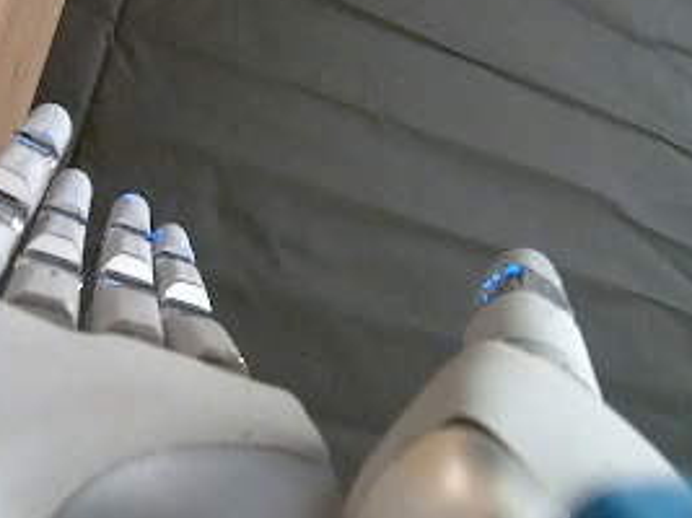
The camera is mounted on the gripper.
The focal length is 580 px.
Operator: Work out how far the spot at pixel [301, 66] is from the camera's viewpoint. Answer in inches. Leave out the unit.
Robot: 22.4
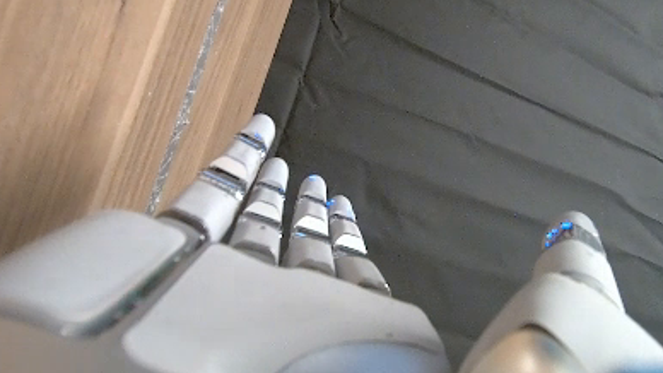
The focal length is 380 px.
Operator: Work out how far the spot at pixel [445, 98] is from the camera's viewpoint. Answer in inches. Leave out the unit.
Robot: 23.0
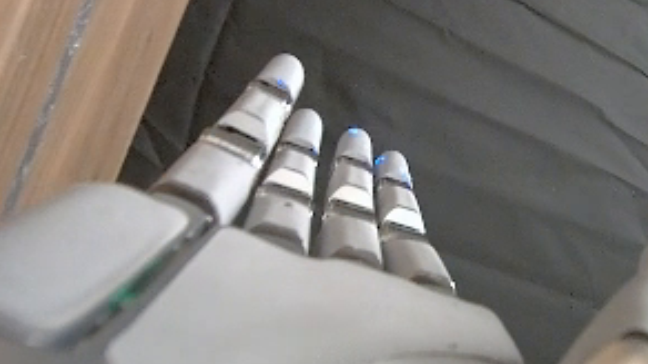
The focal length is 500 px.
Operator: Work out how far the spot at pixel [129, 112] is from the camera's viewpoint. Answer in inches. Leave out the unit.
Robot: 25.8
